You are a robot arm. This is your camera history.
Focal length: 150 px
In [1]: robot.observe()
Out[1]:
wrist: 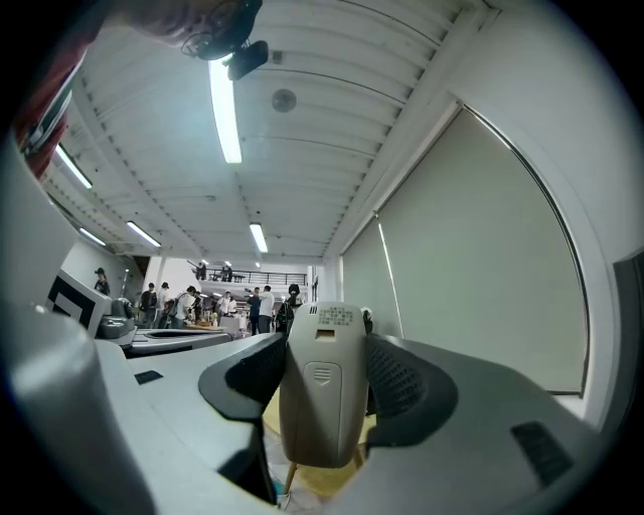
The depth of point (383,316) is 2.13 m.
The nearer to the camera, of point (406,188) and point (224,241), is point (406,188).
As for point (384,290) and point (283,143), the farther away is point (384,290).
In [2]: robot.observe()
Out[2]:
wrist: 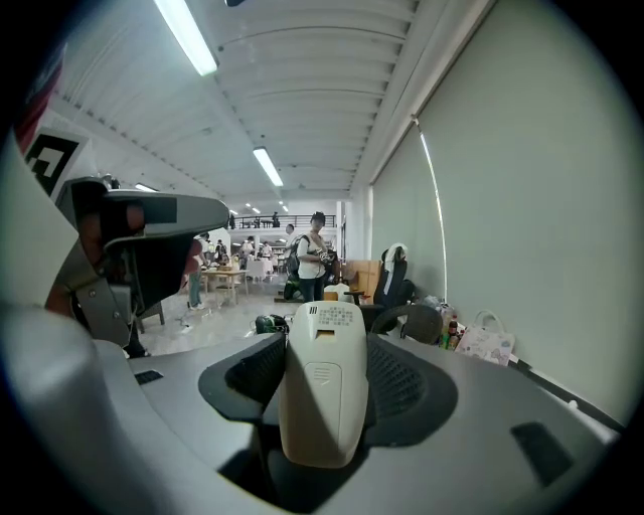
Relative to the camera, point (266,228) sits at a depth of 4.51 m.
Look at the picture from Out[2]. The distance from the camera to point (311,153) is 2.44 m.
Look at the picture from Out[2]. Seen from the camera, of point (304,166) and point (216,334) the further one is point (304,166).
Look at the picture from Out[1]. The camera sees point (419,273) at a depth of 1.52 m.
